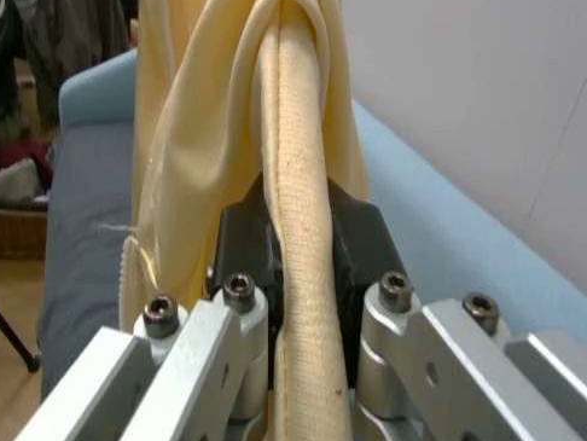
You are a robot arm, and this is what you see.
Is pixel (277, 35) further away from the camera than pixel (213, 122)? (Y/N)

N

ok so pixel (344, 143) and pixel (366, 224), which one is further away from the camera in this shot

Pixel (344, 143), it's more distant.

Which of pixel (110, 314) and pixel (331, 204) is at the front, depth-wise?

Going with pixel (331, 204).

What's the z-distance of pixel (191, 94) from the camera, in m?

Around 0.150 m.

